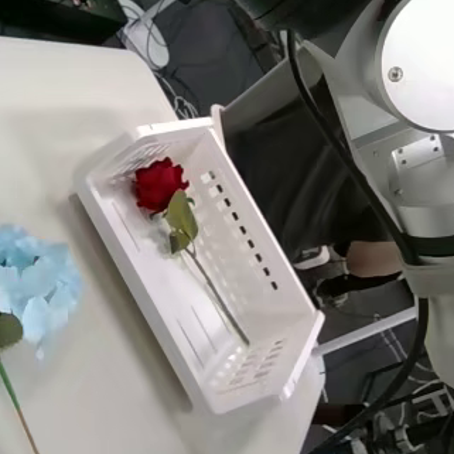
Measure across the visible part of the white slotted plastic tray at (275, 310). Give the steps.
True span ≈ 36.1 cm
Opposite edges: (129, 133), (279, 399)
Apparent span = √((279 − 129)² + (399 − 133)²) = 305 px
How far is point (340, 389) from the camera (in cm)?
281.5
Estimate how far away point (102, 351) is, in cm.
60.1
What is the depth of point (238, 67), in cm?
392.9
